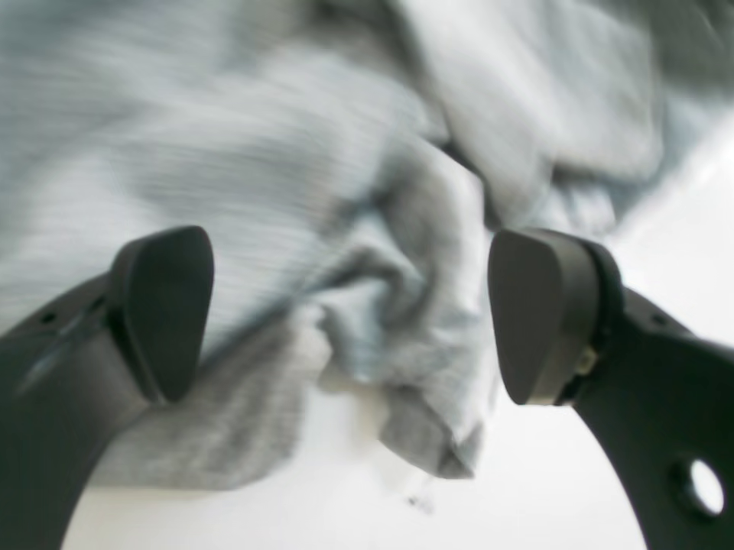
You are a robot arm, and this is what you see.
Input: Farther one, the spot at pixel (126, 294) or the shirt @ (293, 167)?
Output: The shirt @ (293, 167)
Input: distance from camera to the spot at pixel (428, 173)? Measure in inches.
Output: 7.1 in
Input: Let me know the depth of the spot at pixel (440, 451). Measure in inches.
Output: 7.2 in
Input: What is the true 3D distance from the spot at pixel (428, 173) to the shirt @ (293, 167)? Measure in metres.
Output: 0.058 m
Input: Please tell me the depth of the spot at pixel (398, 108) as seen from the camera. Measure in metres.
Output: 0.181 m
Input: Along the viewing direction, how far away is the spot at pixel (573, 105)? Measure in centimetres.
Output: 20.7 cm
